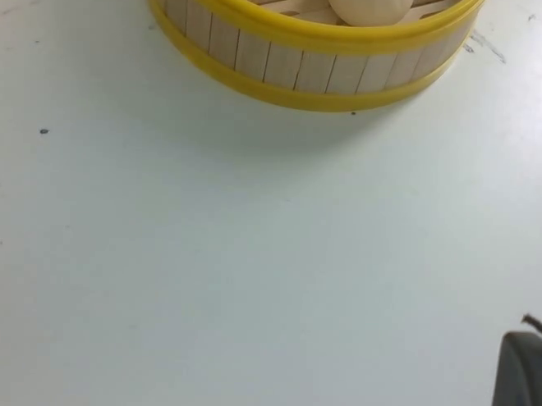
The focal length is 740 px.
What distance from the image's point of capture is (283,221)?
1.315 feet

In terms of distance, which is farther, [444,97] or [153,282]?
[444,97]

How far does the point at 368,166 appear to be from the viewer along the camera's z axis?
42.6cm

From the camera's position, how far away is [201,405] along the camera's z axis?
0.347 metres

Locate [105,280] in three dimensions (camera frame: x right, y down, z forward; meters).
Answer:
(-0.082, 0.039, 0.371)

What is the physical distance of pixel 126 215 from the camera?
0.390 meters

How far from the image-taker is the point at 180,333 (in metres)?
0.363

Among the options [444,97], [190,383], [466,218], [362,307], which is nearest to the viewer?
[190,383]

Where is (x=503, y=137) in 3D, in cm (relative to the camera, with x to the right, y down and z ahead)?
(14.2, -4.0, 45.0)

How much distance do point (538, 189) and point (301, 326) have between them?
170 mm

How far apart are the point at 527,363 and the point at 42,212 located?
32.2cm

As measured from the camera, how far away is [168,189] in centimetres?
40.1

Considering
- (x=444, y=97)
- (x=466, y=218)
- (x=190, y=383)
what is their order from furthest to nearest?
1. (x=444, y=97)
2. (x=466, y=218)
3. (x=190, y=383)

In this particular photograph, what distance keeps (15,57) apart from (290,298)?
0.690 feet

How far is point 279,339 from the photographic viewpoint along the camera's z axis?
1.207ft

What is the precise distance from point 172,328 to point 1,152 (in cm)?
13.4

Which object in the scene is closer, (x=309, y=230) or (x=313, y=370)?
(x=313, y=370)

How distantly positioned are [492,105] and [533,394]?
390 millimetres

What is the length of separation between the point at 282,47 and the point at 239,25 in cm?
2.6

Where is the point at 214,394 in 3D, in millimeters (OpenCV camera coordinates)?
(-26, 90, 351)

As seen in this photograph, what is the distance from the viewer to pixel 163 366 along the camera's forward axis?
354mm

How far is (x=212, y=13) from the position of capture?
0.400m

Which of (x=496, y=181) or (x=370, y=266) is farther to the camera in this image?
(x=496, y=181)
